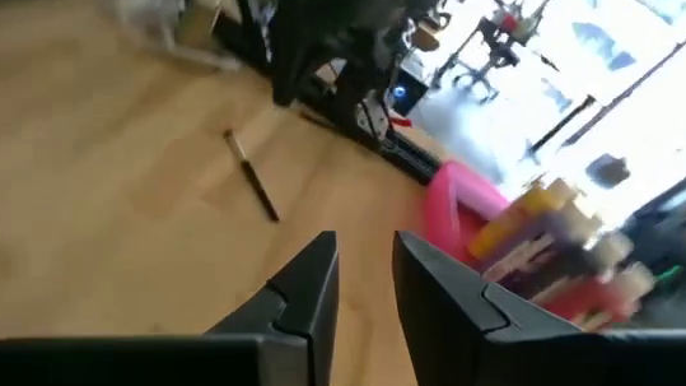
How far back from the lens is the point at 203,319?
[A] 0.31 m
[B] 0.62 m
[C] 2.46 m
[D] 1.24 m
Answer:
[A] 0.31 m
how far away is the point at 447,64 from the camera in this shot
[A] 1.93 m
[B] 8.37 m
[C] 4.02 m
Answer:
[C] 4.02 m
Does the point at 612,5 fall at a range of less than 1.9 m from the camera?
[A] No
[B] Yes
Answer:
[A] No
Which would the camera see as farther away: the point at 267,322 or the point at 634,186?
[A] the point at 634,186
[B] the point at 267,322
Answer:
[A] the point at 634,186
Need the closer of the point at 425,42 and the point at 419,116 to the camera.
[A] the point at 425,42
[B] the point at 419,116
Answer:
[A] the point at 425,42
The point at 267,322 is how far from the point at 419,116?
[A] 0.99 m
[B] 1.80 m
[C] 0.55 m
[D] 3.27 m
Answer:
[D] 3.27 m
